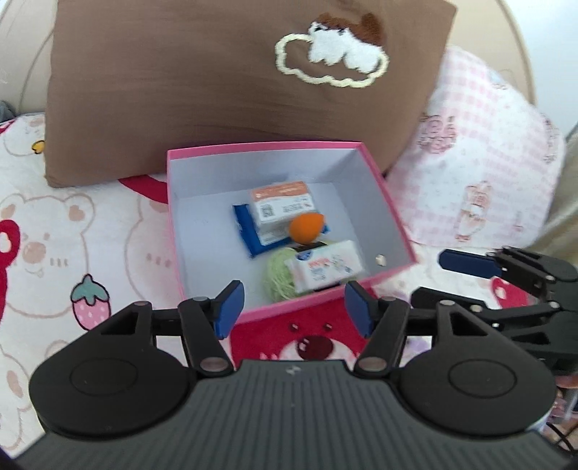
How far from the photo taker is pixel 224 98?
1.021 ft

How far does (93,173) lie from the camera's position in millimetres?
319

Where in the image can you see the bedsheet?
(54, 235)

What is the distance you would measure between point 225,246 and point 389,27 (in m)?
0.381

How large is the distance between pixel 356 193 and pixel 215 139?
0.751 ft

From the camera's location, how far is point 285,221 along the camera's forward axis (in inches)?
14.39

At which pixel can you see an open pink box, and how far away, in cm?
[361,199], 41.5 cm

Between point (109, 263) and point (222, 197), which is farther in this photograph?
point (222, 197)

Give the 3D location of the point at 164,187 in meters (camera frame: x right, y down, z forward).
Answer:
(-0.195, -0.059, 0.382)

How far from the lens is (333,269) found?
0.303 meters

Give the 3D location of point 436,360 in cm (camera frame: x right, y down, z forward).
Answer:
(3.7, 3.5, 5.7)

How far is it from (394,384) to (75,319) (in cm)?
36.8

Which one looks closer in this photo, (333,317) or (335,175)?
(333,317)

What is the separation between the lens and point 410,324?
0.091 metres

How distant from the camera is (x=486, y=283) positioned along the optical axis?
1.596 ft

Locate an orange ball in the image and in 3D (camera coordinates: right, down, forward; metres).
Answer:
(306, 227), at (0.019, 0.002, 0.349)

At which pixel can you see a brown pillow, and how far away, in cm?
(217, 79), 29.4 cm

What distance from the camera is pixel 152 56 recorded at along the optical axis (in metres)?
0.254

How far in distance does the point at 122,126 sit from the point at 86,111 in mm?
62

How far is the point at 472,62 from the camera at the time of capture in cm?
33.7

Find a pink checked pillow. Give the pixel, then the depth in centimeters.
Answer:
[481,162], 42.1 centimeters

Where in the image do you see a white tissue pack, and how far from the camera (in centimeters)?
[327,269], 30.0 centimeters

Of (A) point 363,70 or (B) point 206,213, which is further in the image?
(B) point 206,213
